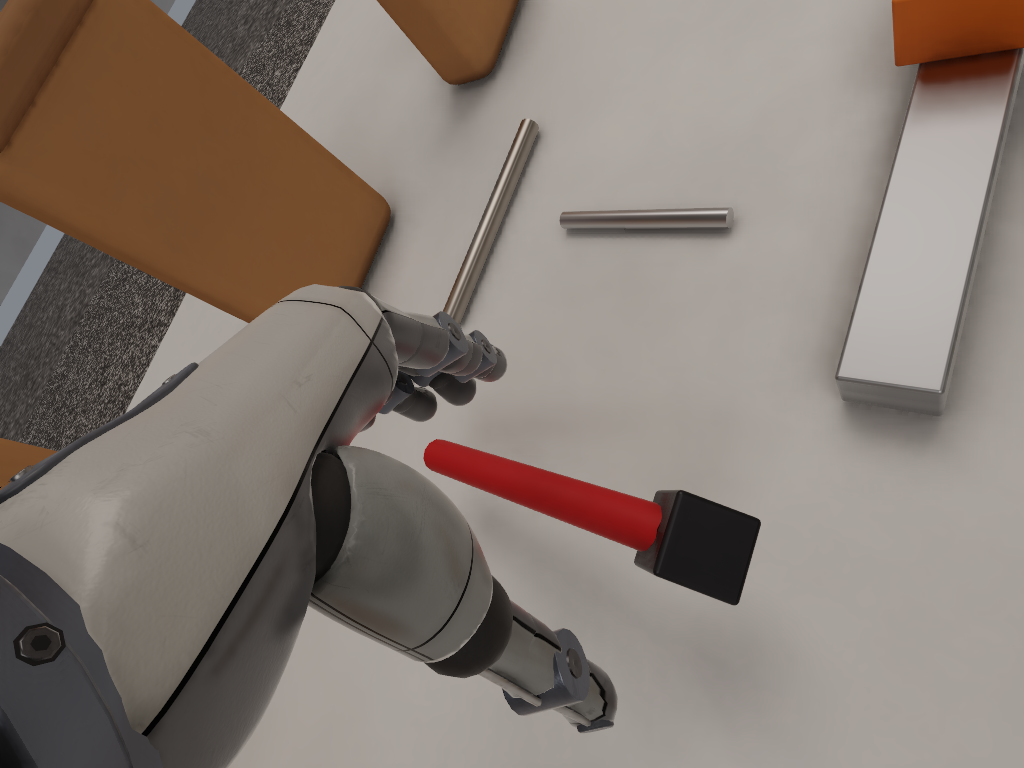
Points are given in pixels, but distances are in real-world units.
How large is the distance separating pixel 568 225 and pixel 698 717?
0.307 metres

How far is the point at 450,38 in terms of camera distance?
50.7 cm

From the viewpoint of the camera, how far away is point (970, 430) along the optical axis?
246 millimetres

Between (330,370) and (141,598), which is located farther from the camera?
(330,370)

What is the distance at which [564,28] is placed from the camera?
1.679 feet

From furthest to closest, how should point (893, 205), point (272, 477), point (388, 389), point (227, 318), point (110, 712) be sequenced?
1. point (227, 318)
2. point (893, 205)
3. point (388, 389)
4. point (272, 477)
5. point (110, 712)

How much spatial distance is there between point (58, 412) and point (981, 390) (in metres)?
3.747

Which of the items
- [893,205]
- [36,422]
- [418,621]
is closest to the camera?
[418,621]

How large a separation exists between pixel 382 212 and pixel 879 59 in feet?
1.275

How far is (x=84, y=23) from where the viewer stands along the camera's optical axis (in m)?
0.348

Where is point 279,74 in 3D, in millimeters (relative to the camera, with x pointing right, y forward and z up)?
(-1211, 2999, 1612)

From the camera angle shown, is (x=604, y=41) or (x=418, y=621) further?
(x=604, y=41)

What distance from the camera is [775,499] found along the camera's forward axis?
0.278m

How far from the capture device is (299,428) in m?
0.094

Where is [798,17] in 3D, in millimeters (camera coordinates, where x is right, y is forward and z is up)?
(187, 375, 239)

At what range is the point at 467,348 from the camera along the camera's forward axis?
0.187 m

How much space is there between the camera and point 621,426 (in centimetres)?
33.8

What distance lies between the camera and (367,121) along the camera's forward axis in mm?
655

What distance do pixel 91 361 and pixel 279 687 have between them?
3.291 m

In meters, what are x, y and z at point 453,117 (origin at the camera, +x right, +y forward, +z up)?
(-0.057, 0.559, 0.259)

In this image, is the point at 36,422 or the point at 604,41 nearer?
the point at 604,41

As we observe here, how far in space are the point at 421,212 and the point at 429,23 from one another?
6.18 inches

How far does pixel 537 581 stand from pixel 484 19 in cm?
48.1
